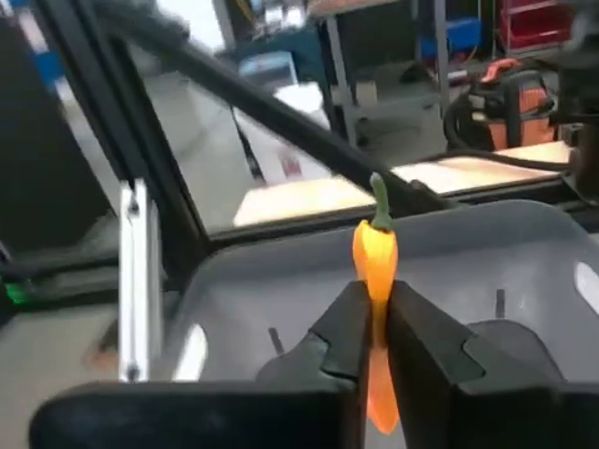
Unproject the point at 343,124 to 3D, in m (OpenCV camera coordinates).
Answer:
(0.264, -0.589, 2.365)

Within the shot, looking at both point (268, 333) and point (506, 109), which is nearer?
point (268, 333)

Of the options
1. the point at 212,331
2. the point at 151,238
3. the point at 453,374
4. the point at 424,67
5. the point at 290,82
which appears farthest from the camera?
the point at 424,67

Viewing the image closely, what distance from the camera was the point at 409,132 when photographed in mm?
2718

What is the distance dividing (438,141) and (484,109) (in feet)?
2.72

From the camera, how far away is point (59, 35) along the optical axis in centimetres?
26.2

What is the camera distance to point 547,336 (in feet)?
0.69

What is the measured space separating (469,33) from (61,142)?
124.39 inches

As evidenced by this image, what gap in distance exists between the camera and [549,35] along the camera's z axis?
3.01 m

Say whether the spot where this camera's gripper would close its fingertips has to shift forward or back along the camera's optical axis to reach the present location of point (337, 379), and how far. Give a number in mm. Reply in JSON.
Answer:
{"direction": "back", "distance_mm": 49}

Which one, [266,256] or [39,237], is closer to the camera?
[266,256]

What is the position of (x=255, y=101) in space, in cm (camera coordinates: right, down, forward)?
(-2.8, -8.1, 27.1)

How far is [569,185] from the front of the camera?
30.8 cm

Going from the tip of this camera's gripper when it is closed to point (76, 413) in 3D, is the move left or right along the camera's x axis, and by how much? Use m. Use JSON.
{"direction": "left", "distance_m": 0.041}

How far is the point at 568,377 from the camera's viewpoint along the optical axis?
0.19 meters

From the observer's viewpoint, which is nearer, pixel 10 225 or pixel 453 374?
pixel 453 374

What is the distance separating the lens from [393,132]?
2796 mm

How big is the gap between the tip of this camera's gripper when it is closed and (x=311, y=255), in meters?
0.12

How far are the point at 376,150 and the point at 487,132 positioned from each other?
3.263ft

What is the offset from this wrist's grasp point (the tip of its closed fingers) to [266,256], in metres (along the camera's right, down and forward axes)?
(-0.039, -0.001, 0.119)

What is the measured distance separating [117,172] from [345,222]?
0.601 ft

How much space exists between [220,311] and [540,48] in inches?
148.42

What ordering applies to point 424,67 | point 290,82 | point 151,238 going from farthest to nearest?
point 424,67, point 290,82, point 151,238

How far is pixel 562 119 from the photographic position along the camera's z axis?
28.2 centimetres

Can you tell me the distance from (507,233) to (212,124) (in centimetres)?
370.2

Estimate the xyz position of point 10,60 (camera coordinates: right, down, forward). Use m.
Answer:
(-1.563, -0.894, 2.362)

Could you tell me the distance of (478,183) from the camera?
39.0cm
